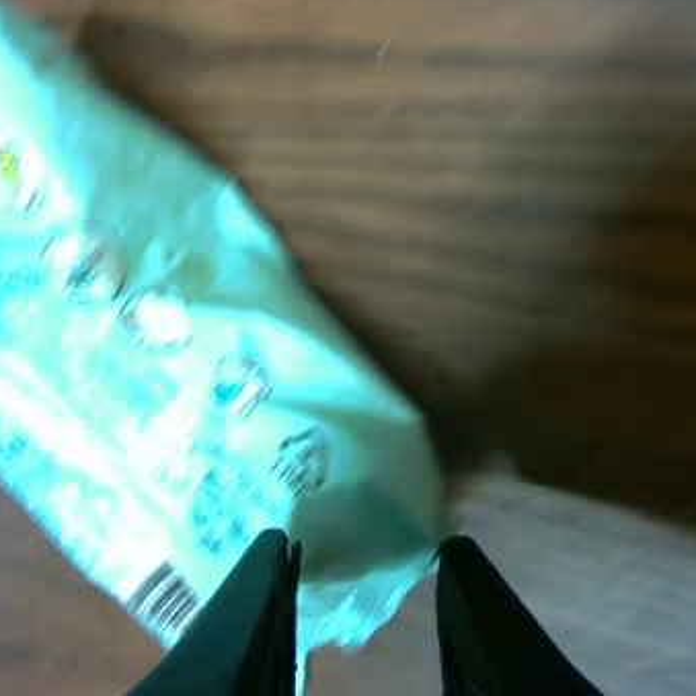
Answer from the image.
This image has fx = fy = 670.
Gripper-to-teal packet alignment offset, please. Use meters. left: 0.04 m and up: 0.02 m
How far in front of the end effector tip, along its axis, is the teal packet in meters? about 0.02 m
